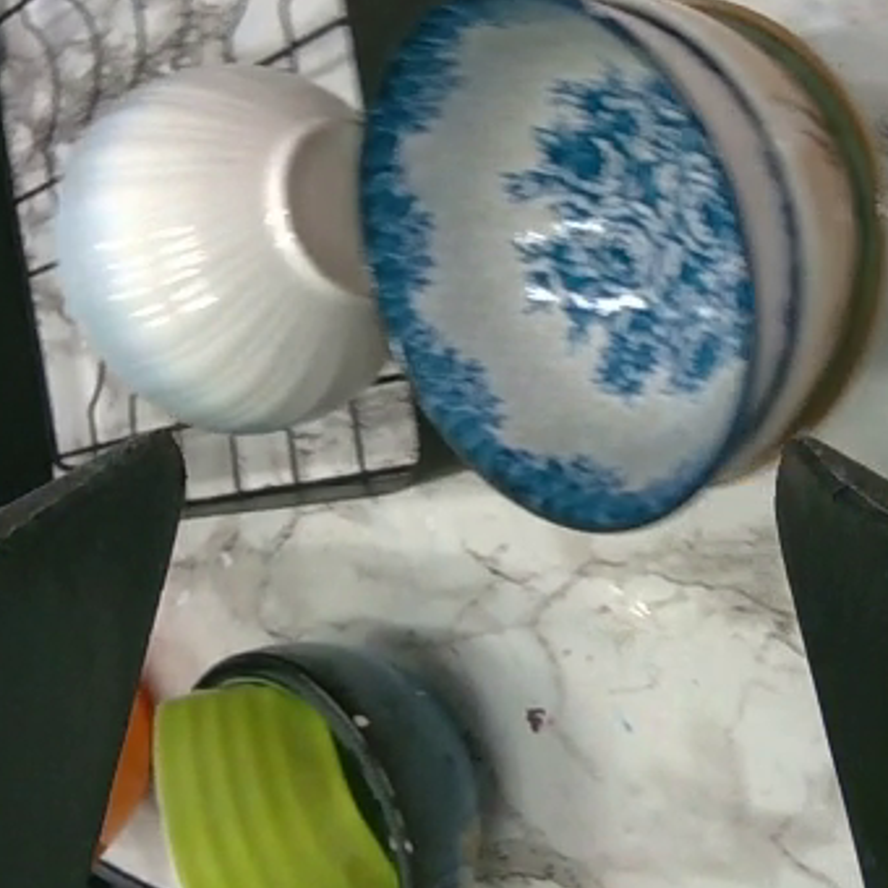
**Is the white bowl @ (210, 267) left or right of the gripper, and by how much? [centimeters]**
About 7.5 cm left, I think.

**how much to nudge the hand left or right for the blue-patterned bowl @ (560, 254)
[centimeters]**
Just about 1.9 cm right.

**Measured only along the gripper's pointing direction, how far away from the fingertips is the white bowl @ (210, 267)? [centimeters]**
About 11.0 cm along the axis.

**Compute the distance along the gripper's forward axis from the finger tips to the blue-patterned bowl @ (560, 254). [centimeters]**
That'd be 10.6 cm.

